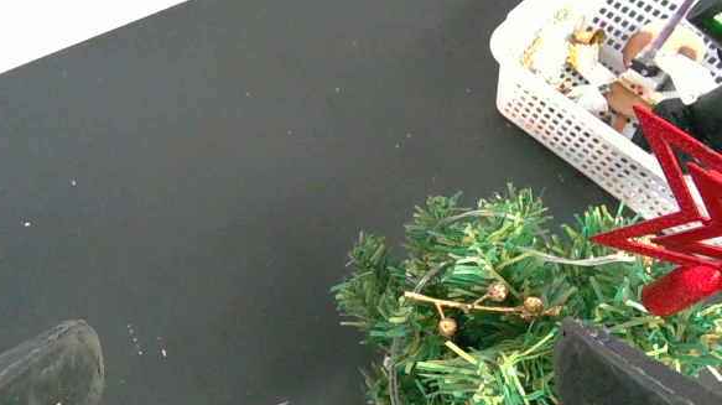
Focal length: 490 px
How far in front of the tool tip does the red glitter star at pixel 690,283 sit along the gripper's pointing direction, ignoring sideways offset in m? Just the number.
Answer:
0.048
left or right of the jaws: the red glitter star at pixel 690,283
Answer:
right
